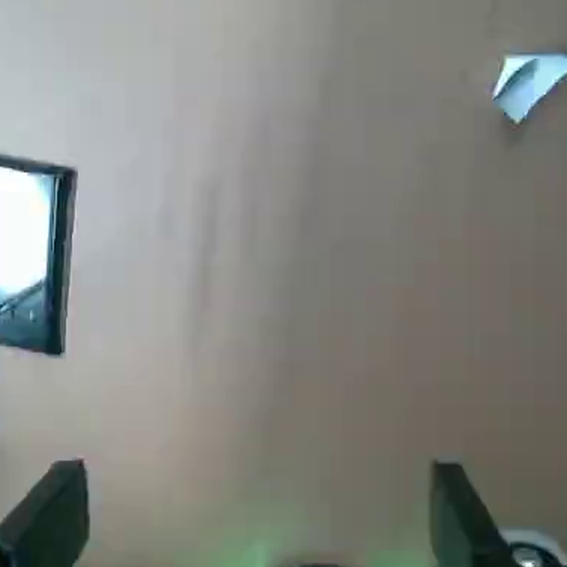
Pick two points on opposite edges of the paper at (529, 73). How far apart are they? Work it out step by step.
Actual size ≈ 4.5 cm
Opposite edges: (513, 55), (546, 92)
Size in the image = √((546 - 513)² + (92 - 55)²) = 50 px
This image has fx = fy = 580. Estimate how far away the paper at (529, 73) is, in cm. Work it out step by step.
Depth = focal length · actual size / size in the image = 580 · 4.5 / 50 = 52.2 cm
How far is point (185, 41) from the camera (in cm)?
52.7
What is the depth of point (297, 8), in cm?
51.0
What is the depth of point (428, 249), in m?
0.569
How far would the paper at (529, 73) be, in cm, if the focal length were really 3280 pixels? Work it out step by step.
Depth = focal length · actual size / size in the image = 3280 · 4.5 / 50 = 295.2 cm
